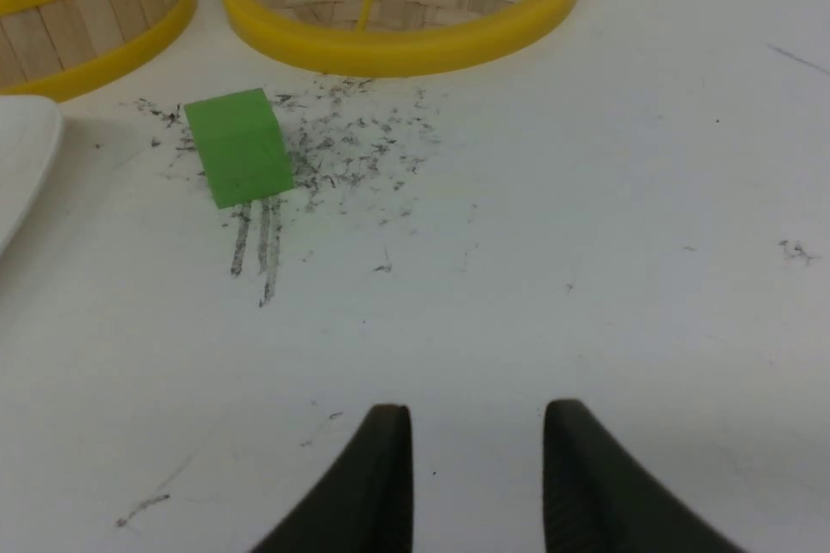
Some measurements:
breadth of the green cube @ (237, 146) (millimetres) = 36
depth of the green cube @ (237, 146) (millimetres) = 325
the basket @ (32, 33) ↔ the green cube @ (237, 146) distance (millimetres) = 148
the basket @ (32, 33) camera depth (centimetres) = 38.6
